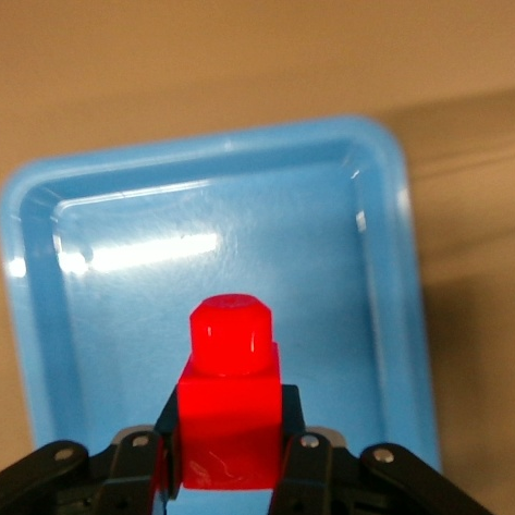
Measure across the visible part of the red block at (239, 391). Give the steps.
True span: about 3.1 cm
Edges: (178, 391), (280, 391)
Span in the image = 280 - 178 = 102 px
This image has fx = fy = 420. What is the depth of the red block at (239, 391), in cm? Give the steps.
Depth = focal length * true span / span in the image = 420 * 3.1 / 102 = 12.8 cm
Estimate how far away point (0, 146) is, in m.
0.290
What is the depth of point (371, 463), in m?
0.106
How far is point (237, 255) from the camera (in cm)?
29.3
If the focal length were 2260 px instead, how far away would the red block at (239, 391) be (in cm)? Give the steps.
Depth = focal length * true span / span in the image = 2260 * 3.1 / 102 = 68.7 cm
